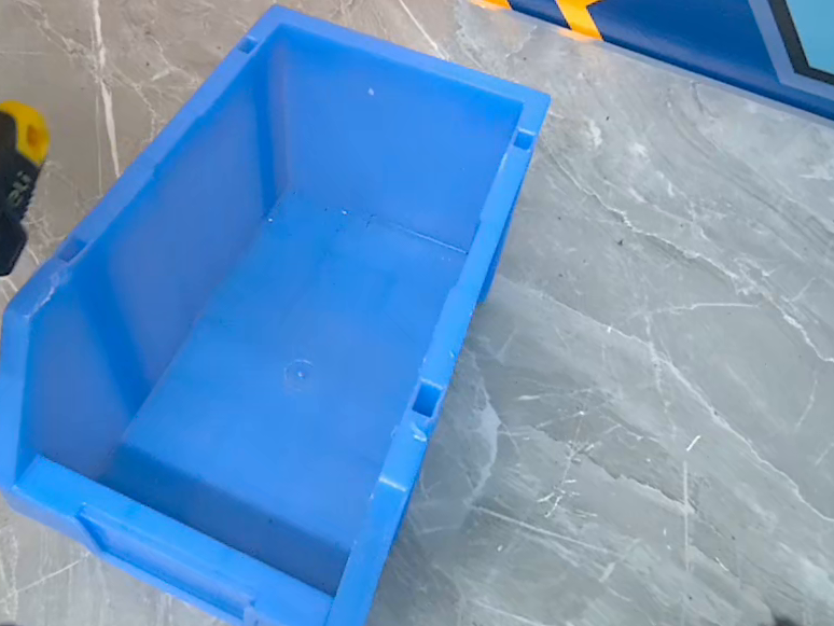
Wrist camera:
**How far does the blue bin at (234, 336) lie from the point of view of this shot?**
Depth: 38.0 cm.

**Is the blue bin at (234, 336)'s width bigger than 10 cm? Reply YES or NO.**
YES

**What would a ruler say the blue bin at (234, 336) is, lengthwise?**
Around 24.7 cm long.

